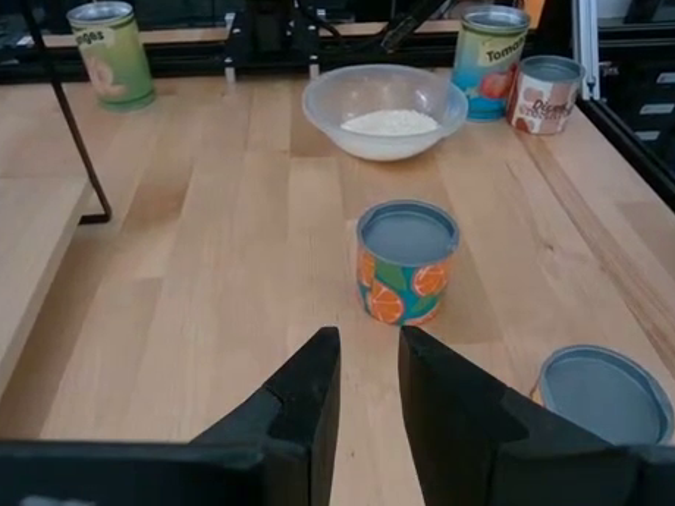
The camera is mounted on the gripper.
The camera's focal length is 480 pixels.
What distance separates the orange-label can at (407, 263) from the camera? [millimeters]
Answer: Around 282 mm.
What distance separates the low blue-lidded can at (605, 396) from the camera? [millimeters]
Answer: Around 255 mm.
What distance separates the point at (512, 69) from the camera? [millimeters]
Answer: Around 491 mm.
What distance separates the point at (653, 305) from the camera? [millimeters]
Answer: Around 334 mm.
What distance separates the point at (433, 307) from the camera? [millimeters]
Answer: Around 314 mm.
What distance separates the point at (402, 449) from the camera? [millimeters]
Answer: Around 257 mm.
